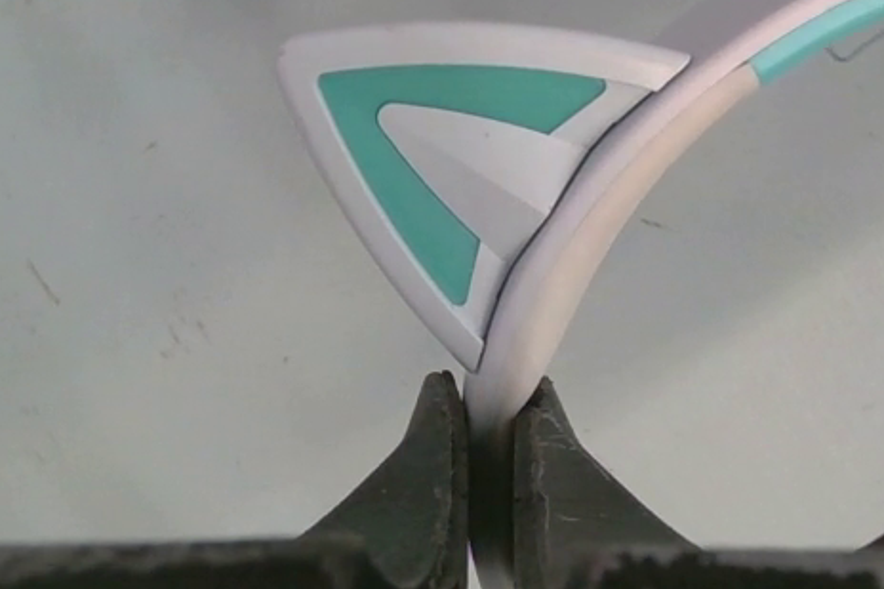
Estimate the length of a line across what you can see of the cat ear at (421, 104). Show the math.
True size ~ 3.7 cm
Edges: (321, 35), (557, 199)
Apparent size = sqrt((557 - 321)**2 + (199 - 35)**2) = 287 px
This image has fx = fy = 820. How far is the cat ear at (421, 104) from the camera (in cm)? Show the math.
Distance = focal length * true size / apparent size = 820 * 3.7 / 287 = 10.6 cm
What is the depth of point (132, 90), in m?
0.382
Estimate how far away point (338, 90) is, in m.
0.107
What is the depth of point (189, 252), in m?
0.382
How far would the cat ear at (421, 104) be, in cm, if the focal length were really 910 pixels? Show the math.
Distance = focal length * true size / apparent size = 910 * 3.7 / 287 = 11.7 cm
